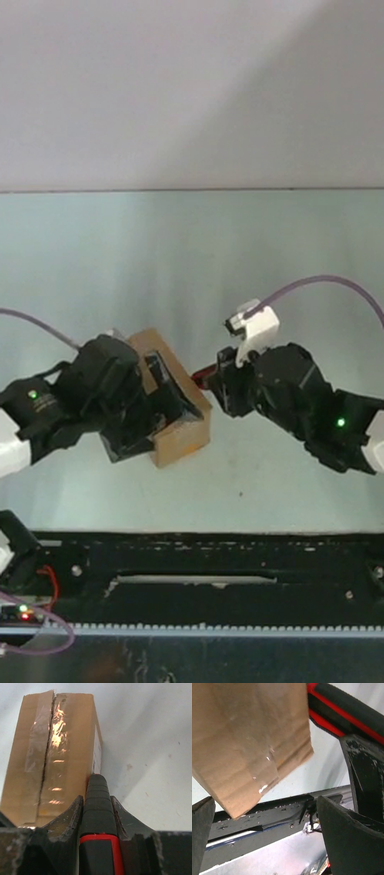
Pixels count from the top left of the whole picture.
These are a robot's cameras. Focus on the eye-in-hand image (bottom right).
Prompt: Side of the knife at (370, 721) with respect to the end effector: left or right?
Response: Right

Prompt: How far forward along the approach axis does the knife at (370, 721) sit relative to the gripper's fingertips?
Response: 26 mm

